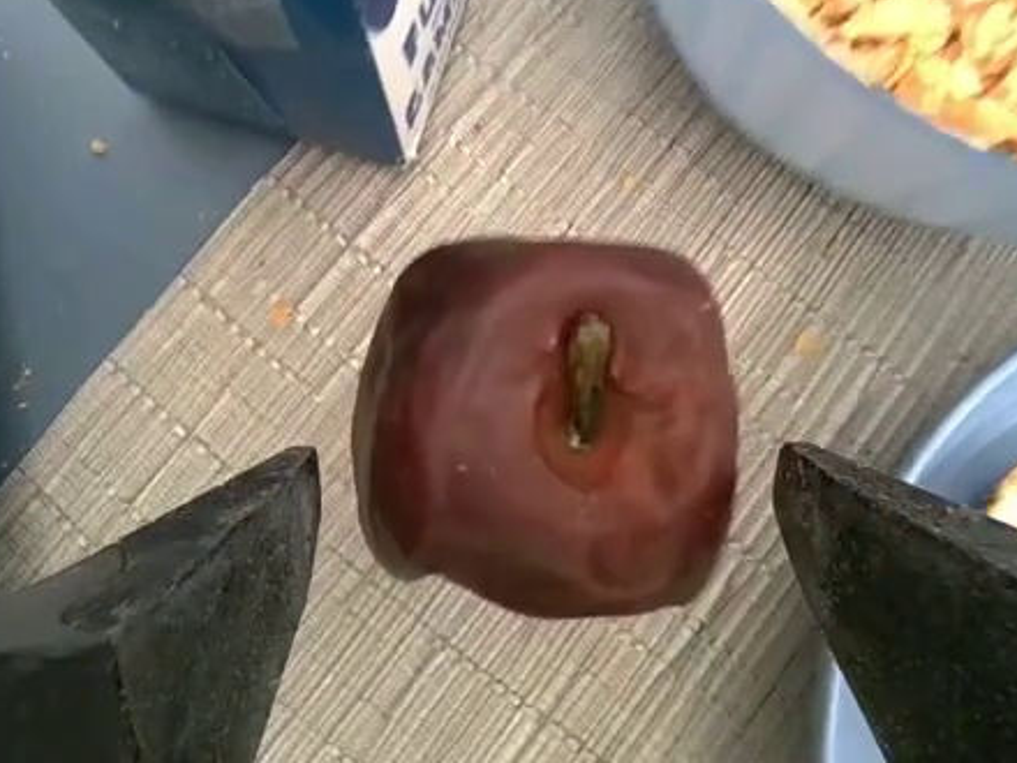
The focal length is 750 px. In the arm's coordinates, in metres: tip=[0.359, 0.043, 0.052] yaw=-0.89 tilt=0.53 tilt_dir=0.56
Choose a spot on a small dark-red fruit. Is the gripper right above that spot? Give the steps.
Small dark-red fruit: at (544, 431)
Spot straight below the gripper: (560, 484)
Gap right in the picture ≈ -0.002 m
Gap up in the picture ≈ 0.008 m
Picture right, in the arm's axes = (cos(yaw), sin(yaw)) = (cos(-0.89), sin(-0.89)) = (0.629, -0.777)
Picture up, in the arm's axes = (-sin(yaw), cos(yaw)) = (0.777, 0.629)
Move = gap right × picture right + gap up × picture up = -0.002 × (0.629, -0.777) + 0.008 × (0.777, 0.629) = (0.005, 0.007) m
New position = tip + move = (0.359, 0.043) + (0.005, 0.007) = (0.364, 0.050) m
Distance to move = √(0.005² + 0.007²) = 0.009 m
Lined up (within 0.02 m)? 0.009 < 0.02, so yes
